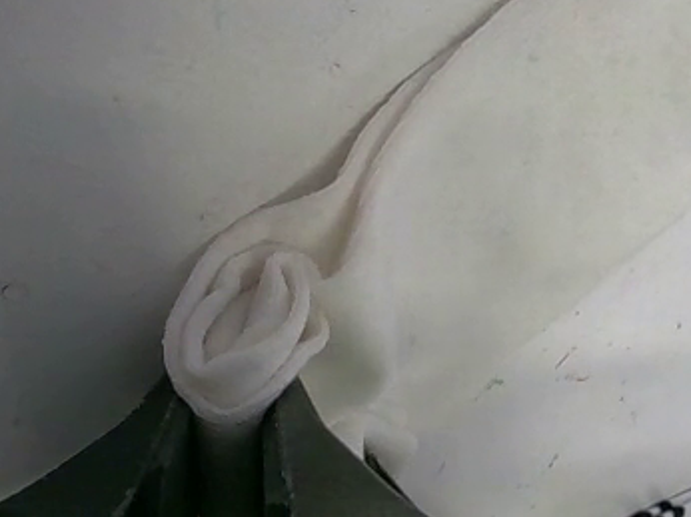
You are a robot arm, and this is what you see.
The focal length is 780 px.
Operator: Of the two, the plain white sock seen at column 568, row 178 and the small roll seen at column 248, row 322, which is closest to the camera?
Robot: small roll
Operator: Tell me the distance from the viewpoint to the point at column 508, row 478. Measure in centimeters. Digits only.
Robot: 25.8
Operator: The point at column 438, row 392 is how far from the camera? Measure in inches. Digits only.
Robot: 8.1
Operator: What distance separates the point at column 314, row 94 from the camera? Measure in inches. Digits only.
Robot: 5.3
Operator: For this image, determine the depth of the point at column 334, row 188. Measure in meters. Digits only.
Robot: 0.146
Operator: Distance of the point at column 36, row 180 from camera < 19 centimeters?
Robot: Yes.
